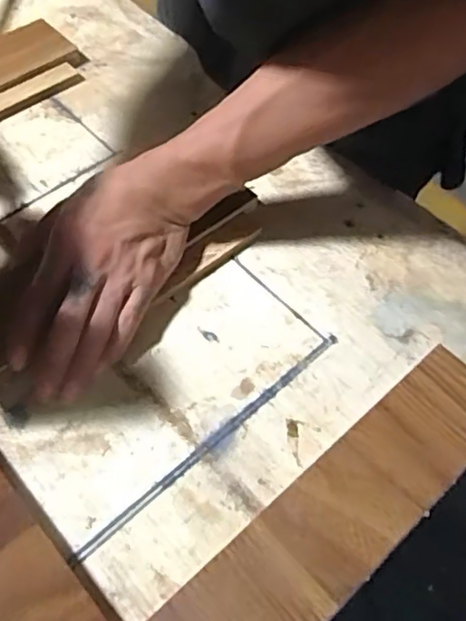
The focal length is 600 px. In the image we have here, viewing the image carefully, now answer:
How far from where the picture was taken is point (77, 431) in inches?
14.51

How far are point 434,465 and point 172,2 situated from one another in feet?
1.550

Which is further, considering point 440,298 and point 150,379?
point 440,298

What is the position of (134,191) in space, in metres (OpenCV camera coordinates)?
(-0.068, -0.080, 0.395)

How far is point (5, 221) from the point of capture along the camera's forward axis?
1.460 feet

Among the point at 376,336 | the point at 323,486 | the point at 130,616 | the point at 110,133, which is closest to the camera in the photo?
the point at 130,616

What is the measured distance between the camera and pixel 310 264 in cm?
46.6

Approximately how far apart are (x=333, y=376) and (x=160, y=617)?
18.7 centimetres

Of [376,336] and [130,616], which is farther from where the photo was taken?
[376,336]

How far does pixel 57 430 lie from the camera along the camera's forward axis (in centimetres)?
36.5

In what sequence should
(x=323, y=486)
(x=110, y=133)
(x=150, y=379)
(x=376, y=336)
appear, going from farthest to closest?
(x=110, y=133) > (x=376, y=336) > (x=150, y=379) > (x=323, y=486)

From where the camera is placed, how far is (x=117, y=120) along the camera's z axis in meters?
0.524

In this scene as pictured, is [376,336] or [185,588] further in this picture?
[376,336]

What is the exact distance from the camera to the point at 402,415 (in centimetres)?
39.0

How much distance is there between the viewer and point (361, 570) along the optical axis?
1.110ft

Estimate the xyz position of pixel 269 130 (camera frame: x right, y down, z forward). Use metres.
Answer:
(0.020, -0.110, 0.371)

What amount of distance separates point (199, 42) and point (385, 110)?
0.258m

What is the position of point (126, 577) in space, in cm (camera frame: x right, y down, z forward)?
(-6.1, 14.9, 33.1)

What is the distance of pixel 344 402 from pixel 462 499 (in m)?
0.085

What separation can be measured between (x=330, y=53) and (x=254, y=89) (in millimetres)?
53

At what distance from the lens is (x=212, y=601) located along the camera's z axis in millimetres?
317

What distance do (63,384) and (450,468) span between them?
238mm

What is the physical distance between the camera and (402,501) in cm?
36.1
